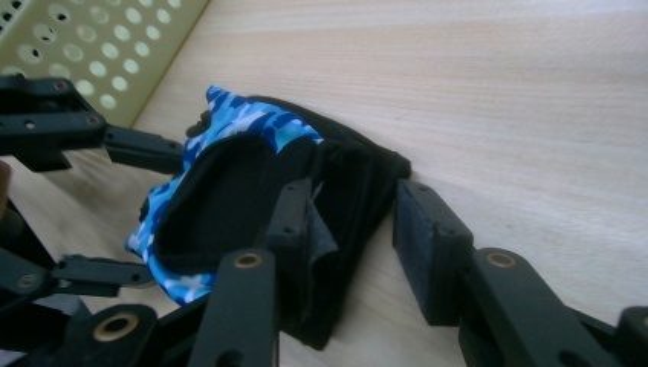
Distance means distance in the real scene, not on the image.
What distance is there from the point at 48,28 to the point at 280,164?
190 mm

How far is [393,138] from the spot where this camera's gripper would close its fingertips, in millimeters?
36

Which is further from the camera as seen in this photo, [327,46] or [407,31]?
[327,46]

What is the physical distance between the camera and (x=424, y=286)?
0.07 m

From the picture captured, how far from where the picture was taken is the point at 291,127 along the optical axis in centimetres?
12.6

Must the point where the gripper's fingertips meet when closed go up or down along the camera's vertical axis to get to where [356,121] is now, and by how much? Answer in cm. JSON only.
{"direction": "up", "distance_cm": 3.3}

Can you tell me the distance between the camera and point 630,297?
0.263 feet

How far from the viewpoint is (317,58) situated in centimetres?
17.4

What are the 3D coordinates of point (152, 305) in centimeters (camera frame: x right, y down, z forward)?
(-8.4, 5.9, 16.1)

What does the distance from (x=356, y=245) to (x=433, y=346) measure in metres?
0.04

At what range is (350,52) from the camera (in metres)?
0.16

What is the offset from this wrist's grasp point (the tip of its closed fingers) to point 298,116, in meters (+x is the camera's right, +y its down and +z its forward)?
(-0.019, -0.033, 0.020)

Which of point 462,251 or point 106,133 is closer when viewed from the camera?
point 462,251

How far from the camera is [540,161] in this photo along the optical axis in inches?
4.01

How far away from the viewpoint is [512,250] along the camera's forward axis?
96 mm

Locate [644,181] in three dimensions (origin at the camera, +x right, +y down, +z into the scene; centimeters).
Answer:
(8.5, -0.1, 8.8)

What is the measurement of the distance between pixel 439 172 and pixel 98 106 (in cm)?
22.7

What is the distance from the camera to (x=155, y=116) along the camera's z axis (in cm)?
23.8

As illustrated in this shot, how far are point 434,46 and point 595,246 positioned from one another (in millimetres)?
94

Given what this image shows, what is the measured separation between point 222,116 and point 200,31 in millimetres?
146

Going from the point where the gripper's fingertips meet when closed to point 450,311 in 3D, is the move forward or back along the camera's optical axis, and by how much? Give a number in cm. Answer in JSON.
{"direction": "back", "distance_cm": 3.9}

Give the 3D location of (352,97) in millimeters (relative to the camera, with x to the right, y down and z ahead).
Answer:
(13, -39, 151)

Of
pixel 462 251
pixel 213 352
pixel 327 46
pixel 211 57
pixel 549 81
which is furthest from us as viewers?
pixel 211 57

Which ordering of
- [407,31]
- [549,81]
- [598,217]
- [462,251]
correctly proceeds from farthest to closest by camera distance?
[407,31]
[549,81]
[598,217]
[462,251]

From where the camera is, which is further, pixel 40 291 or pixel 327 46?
pixel 327 46

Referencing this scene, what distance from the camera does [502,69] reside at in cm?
12.0
